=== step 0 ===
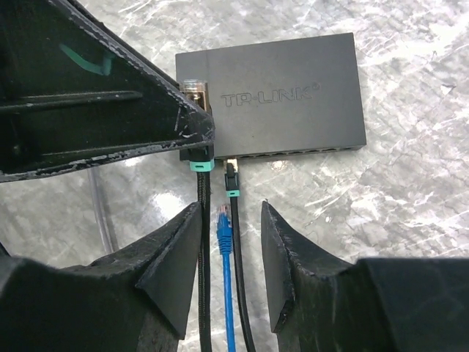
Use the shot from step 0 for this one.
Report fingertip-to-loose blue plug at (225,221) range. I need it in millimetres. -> Approx. 105 mm
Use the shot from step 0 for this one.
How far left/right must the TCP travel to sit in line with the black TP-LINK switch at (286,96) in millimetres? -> 44 mm right
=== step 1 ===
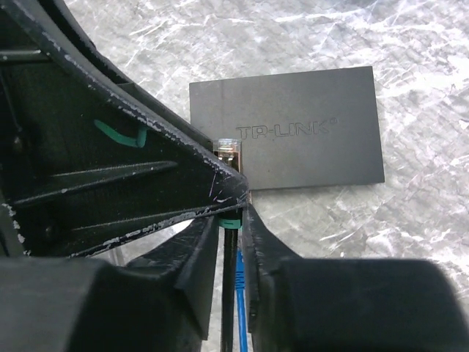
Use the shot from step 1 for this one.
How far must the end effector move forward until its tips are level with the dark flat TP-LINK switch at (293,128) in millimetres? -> Approx. 104 mm
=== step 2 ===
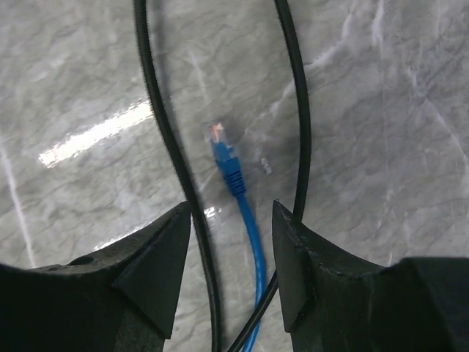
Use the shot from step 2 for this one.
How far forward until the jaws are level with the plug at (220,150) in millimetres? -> Approx. 31 mm
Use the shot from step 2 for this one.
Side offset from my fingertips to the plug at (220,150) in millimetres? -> 6 mm left
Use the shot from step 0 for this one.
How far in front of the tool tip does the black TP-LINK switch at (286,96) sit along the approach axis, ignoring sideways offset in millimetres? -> Approx. 128 mm
